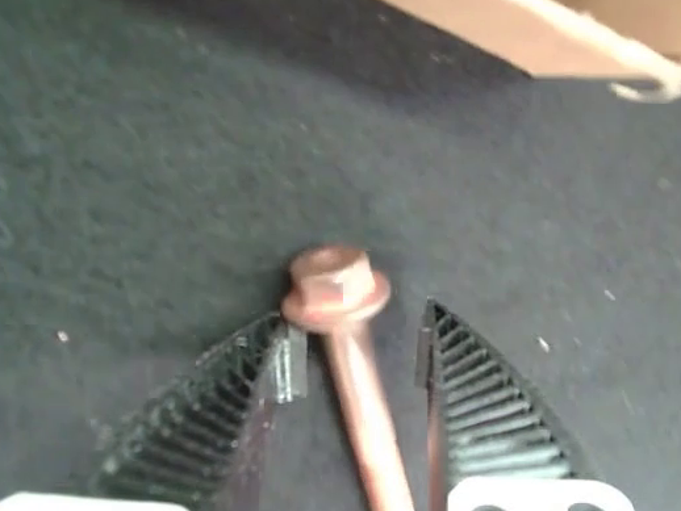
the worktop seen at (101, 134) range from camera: 119 mm
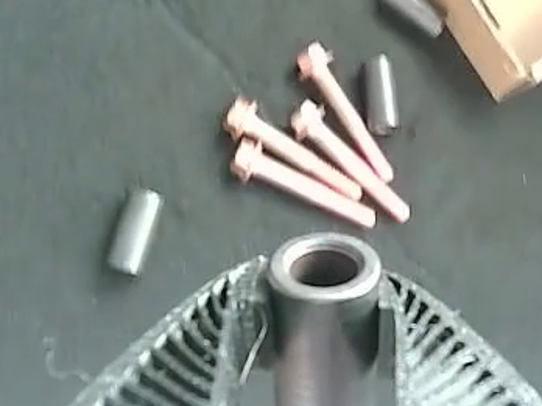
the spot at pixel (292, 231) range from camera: 368 mm
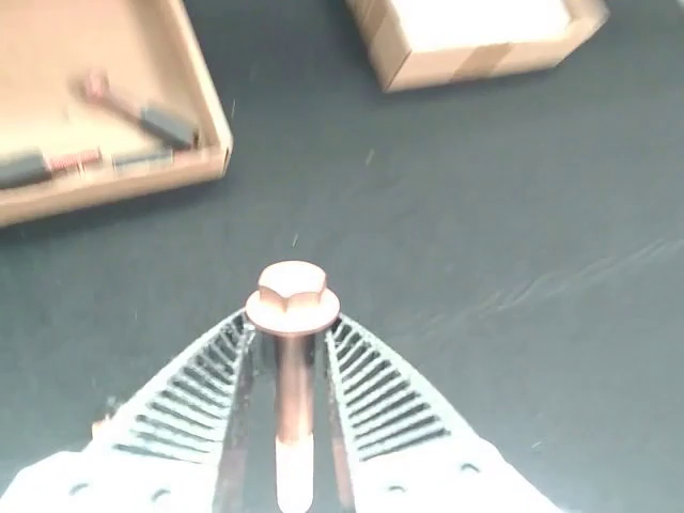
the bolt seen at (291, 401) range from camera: 133 mm
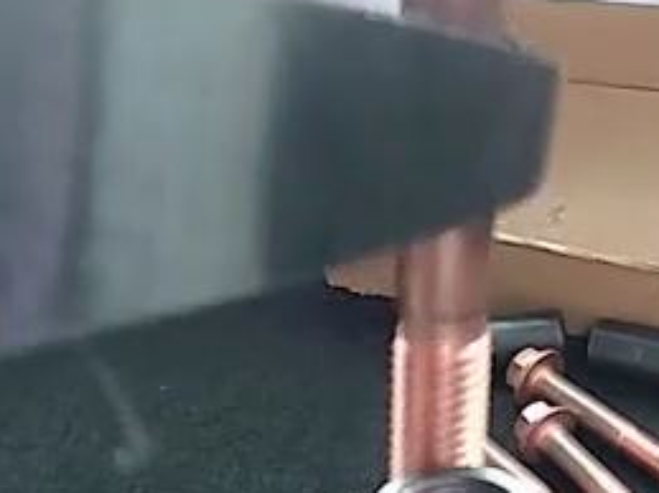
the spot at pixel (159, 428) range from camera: 420 mm
